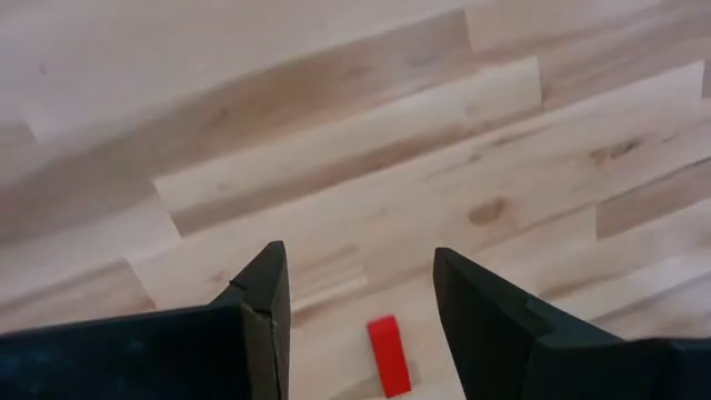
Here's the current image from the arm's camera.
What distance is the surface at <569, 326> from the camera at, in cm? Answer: 6.2
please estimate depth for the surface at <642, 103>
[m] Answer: 0.285
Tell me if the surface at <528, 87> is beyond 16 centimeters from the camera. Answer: Yes
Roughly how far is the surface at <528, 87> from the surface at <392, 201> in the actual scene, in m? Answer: 0.129
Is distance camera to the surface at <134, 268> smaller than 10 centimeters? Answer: No
